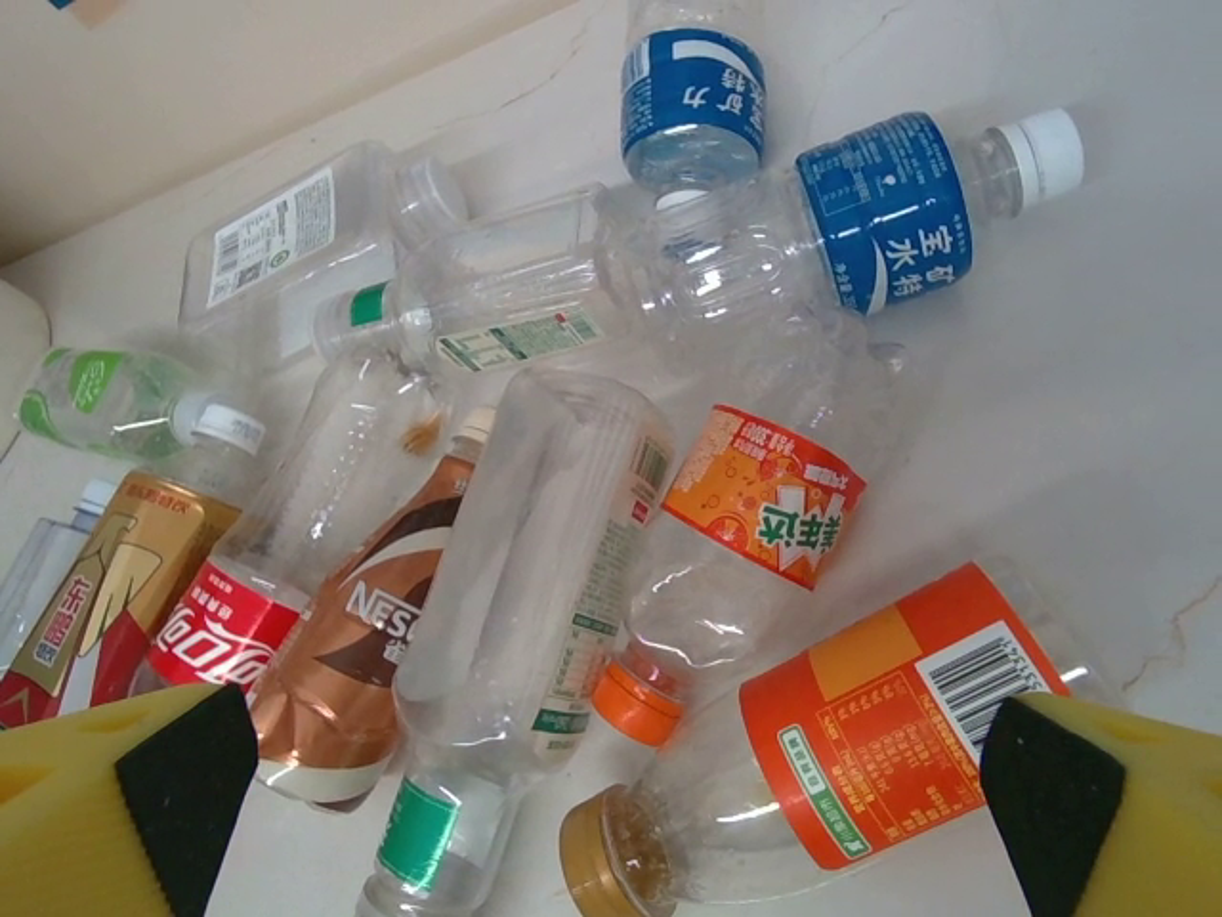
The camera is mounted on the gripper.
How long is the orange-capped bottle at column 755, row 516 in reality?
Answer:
6.1 inches
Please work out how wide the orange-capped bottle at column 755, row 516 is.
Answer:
2.2 inches
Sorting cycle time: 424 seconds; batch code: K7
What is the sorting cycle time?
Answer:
The sorting cycle time is 424 seconds.
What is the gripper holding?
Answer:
Nothing; its jaws are open
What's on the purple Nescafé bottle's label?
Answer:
The Nescafé bottle is brown, not purple, and its label shows white lettering.
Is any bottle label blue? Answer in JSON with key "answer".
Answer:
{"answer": "yes"}
